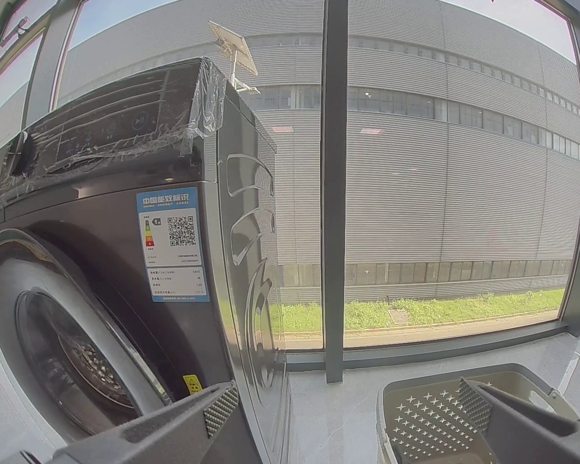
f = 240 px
depth at the spot at pixel (402, 306): 885 millimetres.
the spot at pixel (511, 150)–the spot at pixel (509, 319) distance: 867 millimetres.
greater camera distance (the spot at pixel (509, 319), the spot at pixel (245, 371)): The spot at pixel (509, 319).
